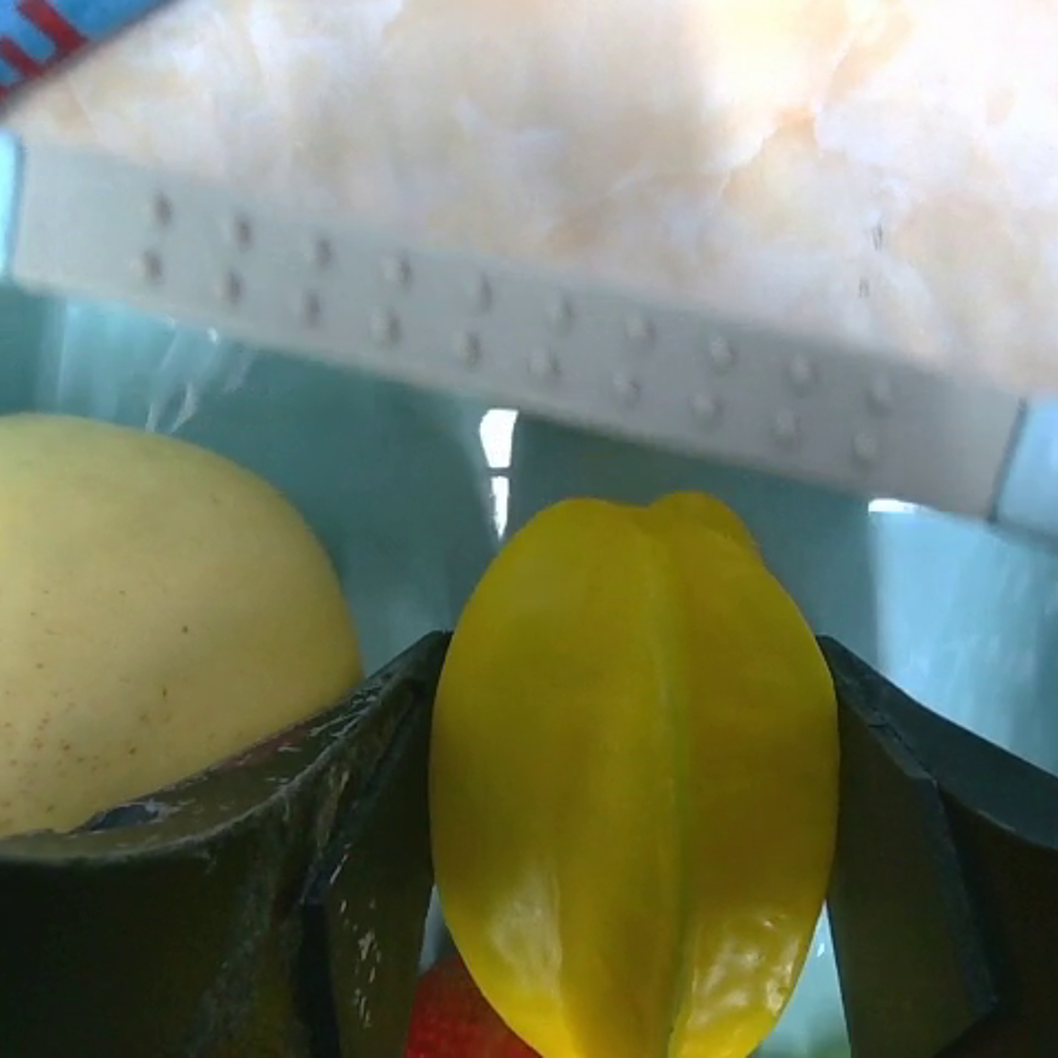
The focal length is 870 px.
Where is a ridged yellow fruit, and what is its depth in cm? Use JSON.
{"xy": [635, 772], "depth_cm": 9.7}
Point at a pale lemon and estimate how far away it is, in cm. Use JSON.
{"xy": [117, 618], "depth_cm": 9.2}
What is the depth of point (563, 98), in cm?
14.0
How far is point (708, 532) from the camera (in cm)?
11.5
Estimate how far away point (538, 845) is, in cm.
9.9
